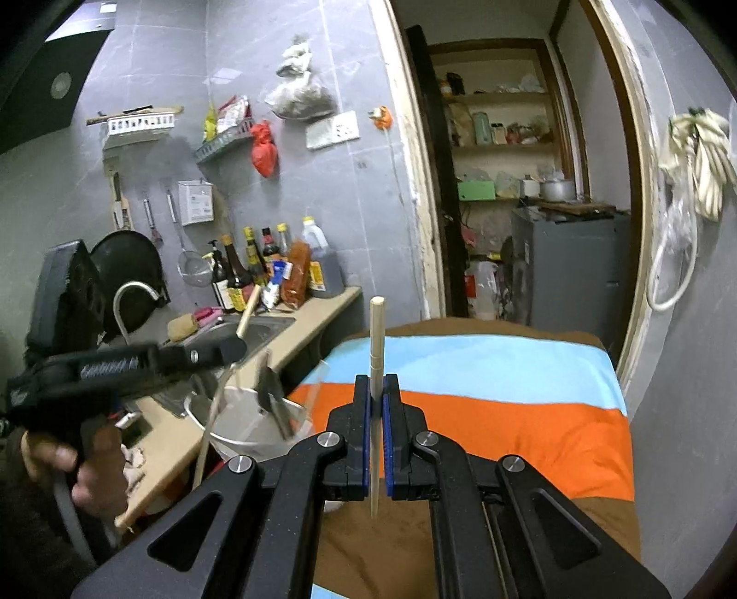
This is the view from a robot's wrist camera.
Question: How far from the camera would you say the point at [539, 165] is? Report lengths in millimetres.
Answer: Depth: 1534 mm.

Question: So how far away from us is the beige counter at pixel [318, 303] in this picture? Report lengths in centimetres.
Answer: Depth: 83.5 cm.

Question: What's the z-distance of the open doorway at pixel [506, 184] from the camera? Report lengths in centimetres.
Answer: That's 164.1 cm.

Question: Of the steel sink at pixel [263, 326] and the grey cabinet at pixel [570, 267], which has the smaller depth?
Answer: The steel sink, it seems.

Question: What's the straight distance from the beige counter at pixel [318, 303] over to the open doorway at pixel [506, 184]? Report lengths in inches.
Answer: Somewhere around 62.8 in.

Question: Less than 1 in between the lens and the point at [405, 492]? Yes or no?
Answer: no

